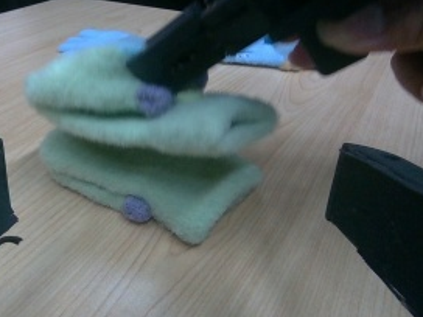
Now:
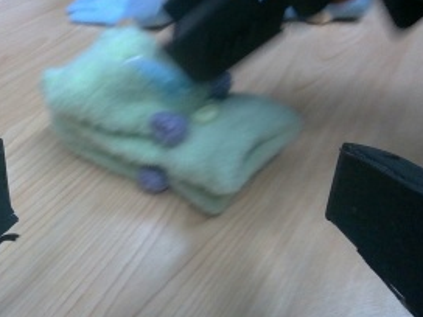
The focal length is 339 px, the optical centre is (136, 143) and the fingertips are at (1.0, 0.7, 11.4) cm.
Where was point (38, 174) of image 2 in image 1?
[25, 204]
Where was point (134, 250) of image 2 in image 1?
[118, 279]
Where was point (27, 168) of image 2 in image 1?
[15, 197]
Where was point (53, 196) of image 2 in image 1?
[40, 225]
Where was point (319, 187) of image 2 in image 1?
[293, 221]
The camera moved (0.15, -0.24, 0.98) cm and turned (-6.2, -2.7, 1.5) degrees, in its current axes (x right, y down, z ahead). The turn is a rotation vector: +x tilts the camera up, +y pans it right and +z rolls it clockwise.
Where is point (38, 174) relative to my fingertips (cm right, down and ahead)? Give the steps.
Same point in image 1: (25, 204)
Lens distortion: small
Corrected for the turn = (25, 204) rotated by (6.2, 2.7, -1.5) degrees = (45, 169)
Parallax in x = 45 − 38 = 7 px, too small to triangulate
Depth by eye ≈ 18.1 cm
Right of the camera = (x − centre x) × depth ÷ focal length = (38 − 136) × 18.1 ÷ 339 = -5.2 cm
Down from the camera = (y − centre y) × depth ÷ focal length = (174 − 143) × 18.1 ÷ 339 = 1.7 cm
Offset = (right, down, depth) − fingertips = (-5.2, 1.7, 18.1) − (1.0, 0.7, 11.4) = (-6.2, 1.0, 6.7) cm
Would the fingertips close on that exact spot? no
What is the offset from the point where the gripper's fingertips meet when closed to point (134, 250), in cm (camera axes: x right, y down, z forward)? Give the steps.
Same point in image 1: (118, 279)
Lens distortion: small
Corrected for the turn = (118, 279) rotated by (6.2, 2.7, -1.5) degrees = (137, 238)
Parallax in y = 238 − 250 = -12 px
Pixels from centre = 238 − 143 = 95 px
Depth = (focal length × move down − pixels from centre × move ahead) ÷ parallax = (339 × (-0.24) − 95 × 0.98) ÷ (-12) = (-81.36 − 93.1) ÷ (-12) = -174.46 ÷ (-12) = 14.5 cm
Right of the camera = (x − centre x) × depth ÷ focal length = (134 − 136) × 14.5 ÷ 339 = -0.1 cm
Down from the camera = (y − centre y) × depth ÷ focal length = (250 − 143) × 14.5 ÷ 339 = 4.6 cm
Offset = (right, down, depth) − fingertips = (-0.1, 4.6, 14.5) − (1.0, 0.7, 11.4) = (-1.1, 3.9, 3.1) cm
Would the fingertips close on that exact spot? no
